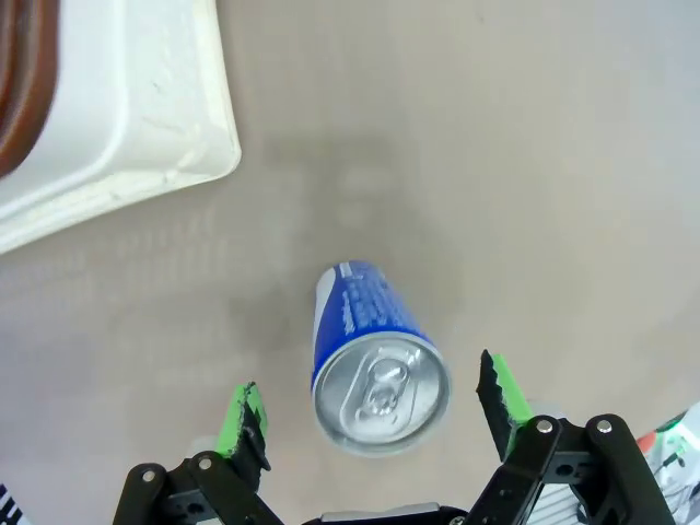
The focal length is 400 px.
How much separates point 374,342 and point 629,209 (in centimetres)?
27.5

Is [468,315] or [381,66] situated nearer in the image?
[381,66]

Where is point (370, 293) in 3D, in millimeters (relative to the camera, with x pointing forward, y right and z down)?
(182, 9, 11)

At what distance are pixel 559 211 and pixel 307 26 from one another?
22.3cm

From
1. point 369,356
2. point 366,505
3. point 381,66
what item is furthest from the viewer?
point 366,505

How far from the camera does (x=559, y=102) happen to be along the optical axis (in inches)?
9.90

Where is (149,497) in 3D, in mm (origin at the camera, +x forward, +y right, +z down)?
(80, -52, 58)

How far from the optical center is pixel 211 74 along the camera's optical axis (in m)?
0.216

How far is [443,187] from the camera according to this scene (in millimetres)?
257

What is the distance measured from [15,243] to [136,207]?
0.114 m

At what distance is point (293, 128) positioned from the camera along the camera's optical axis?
0.242 meters

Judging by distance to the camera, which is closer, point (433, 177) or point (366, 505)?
point (433, 177)

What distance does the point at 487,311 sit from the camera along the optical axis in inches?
10.91

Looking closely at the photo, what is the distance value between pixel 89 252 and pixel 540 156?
0.335 m

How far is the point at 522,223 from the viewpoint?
0.875 feet

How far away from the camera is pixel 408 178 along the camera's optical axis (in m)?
0.254

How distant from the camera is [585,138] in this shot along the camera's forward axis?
258 millimetres

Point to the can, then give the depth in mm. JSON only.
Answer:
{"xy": [373, 361], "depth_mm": 137}
